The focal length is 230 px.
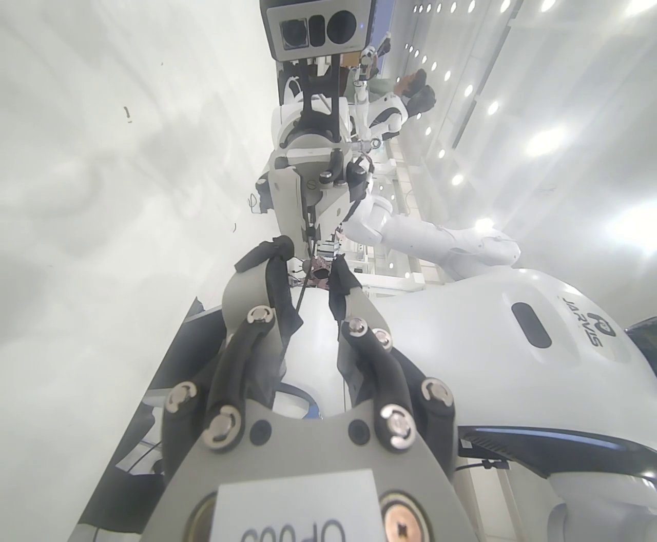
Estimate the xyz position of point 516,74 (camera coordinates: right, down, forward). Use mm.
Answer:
(3347, -3246, 3820)

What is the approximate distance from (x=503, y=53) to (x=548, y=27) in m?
0.66

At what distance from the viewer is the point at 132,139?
20.6cm

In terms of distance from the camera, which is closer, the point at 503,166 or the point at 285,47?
the point at 285,47

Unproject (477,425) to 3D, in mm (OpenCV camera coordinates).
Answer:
(224, 216, 317)

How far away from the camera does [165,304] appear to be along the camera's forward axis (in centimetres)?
26.9

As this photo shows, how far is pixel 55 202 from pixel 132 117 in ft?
0.34

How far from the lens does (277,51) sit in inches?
6.08

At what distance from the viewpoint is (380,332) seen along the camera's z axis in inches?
3.53

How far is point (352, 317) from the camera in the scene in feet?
0.30

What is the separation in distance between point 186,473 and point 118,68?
0.28 meters

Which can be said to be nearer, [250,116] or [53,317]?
[53,317]

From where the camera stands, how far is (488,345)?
0.33 m

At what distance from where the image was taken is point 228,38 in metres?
0.35

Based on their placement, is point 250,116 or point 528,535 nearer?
point 250,116

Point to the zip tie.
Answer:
[301,299]

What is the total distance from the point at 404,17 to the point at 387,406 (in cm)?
774.8

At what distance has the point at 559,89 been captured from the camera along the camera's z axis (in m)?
3.30
